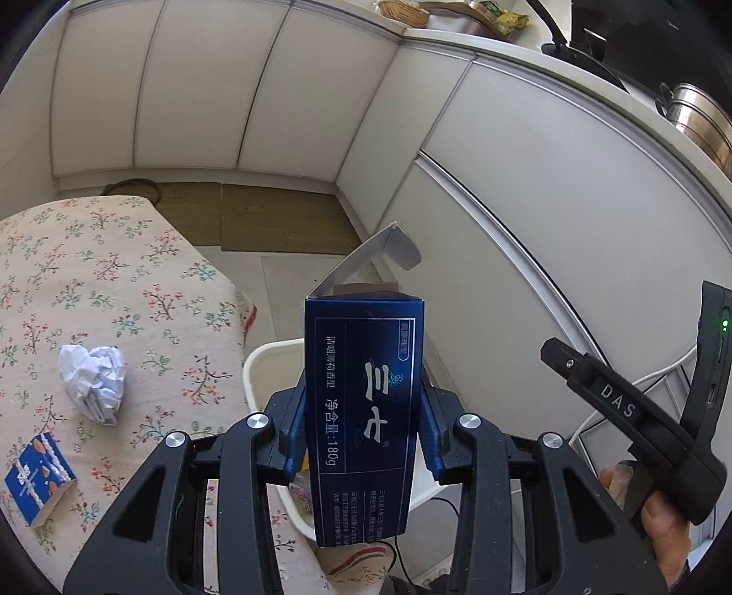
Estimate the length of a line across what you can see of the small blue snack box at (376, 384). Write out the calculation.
Actual span ≈ 3.8 cm
Edges: (305, 384), (421, 384)
Apparent span = 421 - 305 = 116 px
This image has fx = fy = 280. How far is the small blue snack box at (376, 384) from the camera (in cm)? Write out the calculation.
Depth = focal length · actual span / apparent span = 280 · 3.8 / 116 = 9.2 cm
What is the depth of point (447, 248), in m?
0.617
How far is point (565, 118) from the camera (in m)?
0.333
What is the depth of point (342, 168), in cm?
103.1
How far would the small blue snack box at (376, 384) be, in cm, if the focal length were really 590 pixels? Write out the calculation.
Depth = focal length · actual span / apparent span = 590 · 3.8 / 116 = 19.3 cm
